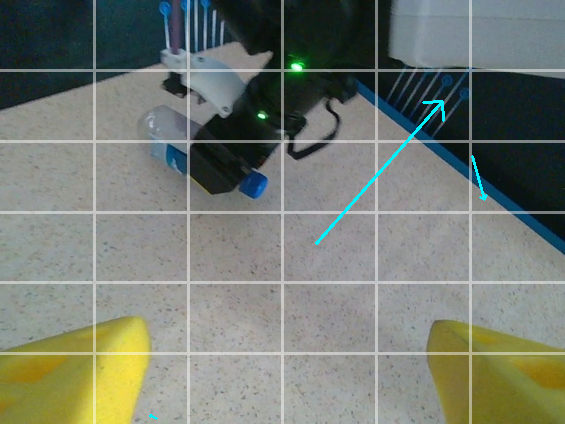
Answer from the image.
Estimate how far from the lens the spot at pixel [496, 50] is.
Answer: roughly 17.3 cm
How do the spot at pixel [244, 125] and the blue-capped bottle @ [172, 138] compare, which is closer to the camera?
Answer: the spot at pixel [244, 125]
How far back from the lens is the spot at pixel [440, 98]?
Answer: roughly 58.1 cm
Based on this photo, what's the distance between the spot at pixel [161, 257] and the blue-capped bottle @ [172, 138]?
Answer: roughly 13.7 cm
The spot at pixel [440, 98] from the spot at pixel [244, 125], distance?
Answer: roughly 41.9 cm
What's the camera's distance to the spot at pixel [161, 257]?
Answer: roughly 38.2 cm
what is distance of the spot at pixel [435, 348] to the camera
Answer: roughly 8.9 cm
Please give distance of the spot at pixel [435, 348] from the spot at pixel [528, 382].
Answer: roughly 3.0 cm
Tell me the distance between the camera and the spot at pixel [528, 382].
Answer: roughly 6.0 cm
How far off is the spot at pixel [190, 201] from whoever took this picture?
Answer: roughly 43.0 cm
